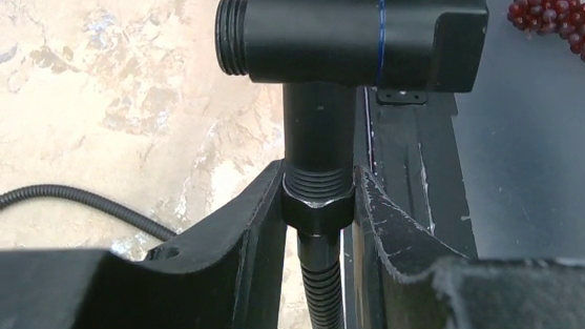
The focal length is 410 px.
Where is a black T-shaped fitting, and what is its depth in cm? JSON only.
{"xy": [402, 40], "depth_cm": 9.4}
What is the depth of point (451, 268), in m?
0.033
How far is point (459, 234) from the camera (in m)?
0.470
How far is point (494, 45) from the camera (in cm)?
65.1
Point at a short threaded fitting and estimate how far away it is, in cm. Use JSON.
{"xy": [229, 45], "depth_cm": 9.4}
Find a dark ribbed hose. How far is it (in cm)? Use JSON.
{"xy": [66, 192], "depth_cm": 44.0}
